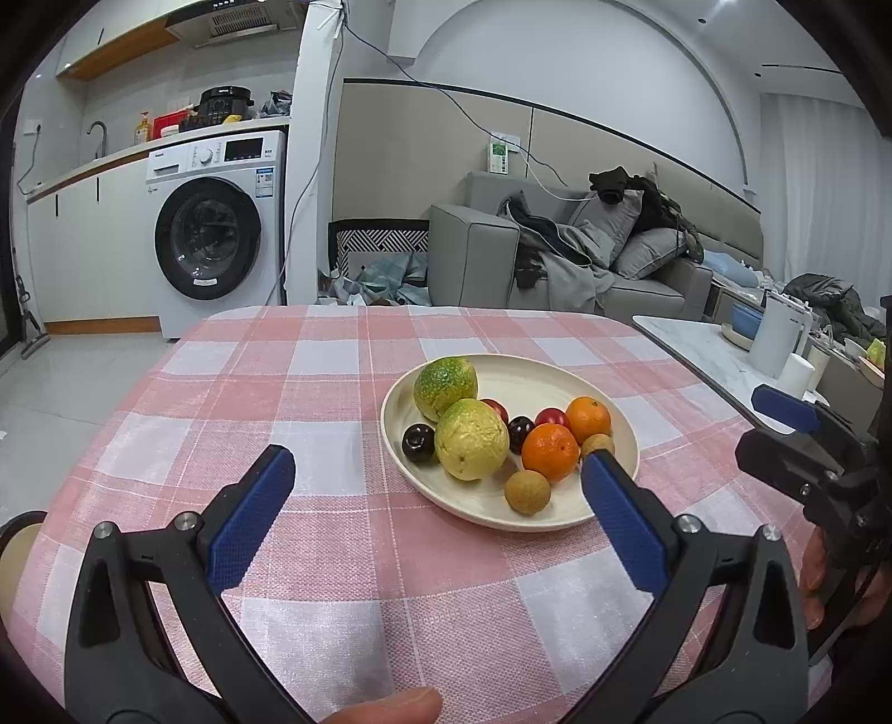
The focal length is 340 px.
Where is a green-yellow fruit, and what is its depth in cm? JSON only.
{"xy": [472, 436], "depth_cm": 19.4}
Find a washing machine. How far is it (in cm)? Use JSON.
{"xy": [215, 194], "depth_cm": 95.6}
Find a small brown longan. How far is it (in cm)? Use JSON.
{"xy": [528, 491], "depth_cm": 18.1}
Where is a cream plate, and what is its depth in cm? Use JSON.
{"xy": [524, 385], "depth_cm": 32.1}
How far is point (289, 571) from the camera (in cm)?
14.2
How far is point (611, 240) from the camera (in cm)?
135.6
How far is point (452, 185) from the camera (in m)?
1.653
